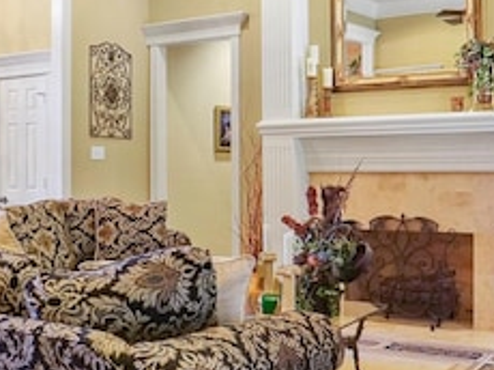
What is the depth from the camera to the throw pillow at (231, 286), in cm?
203.4
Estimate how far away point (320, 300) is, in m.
3.543
